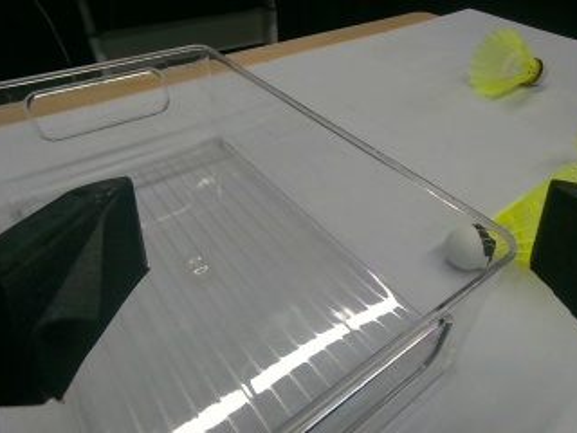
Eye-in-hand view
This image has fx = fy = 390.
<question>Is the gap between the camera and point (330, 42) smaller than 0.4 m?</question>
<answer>no</answer>
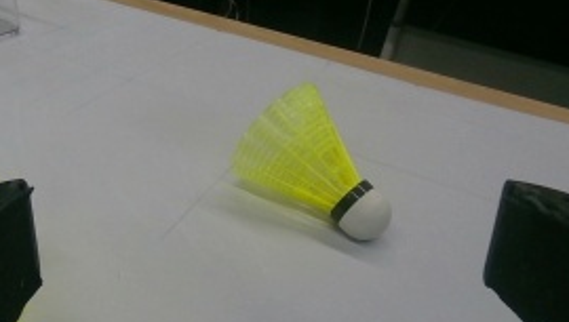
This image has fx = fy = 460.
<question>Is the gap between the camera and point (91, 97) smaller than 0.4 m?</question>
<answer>yes</answer>
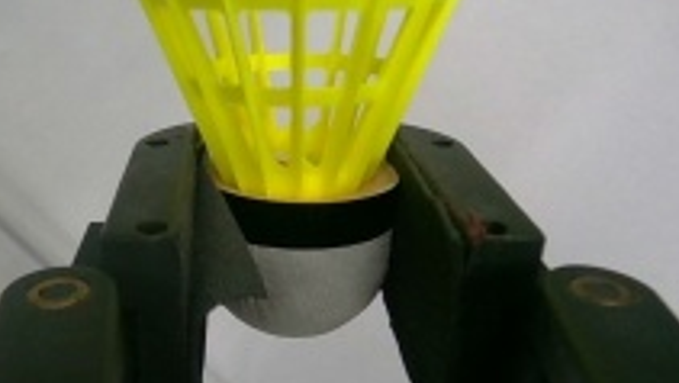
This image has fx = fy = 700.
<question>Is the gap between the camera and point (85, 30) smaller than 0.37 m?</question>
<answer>yes</answer>
